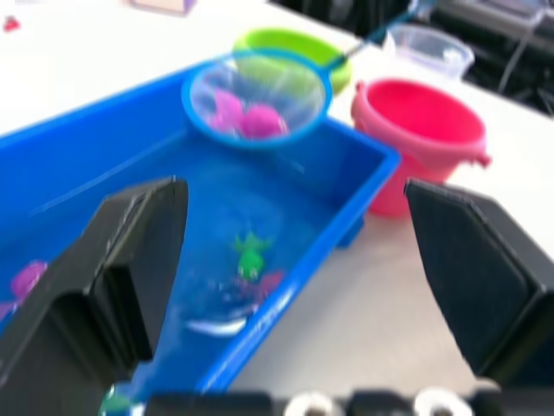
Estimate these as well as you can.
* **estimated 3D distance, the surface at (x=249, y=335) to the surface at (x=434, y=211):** 3.6 inches
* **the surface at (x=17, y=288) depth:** 7.4 inches
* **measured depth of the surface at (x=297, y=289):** 6.3 inches
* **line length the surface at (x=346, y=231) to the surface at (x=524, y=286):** 5.4 inches
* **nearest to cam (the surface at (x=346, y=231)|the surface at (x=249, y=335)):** the surface at (x=249, y=335)
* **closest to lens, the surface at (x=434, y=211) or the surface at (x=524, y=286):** the surface at (x=524, y=286)
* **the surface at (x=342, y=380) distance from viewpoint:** 7.7 inches
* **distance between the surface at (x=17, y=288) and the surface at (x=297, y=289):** 6.2 inches
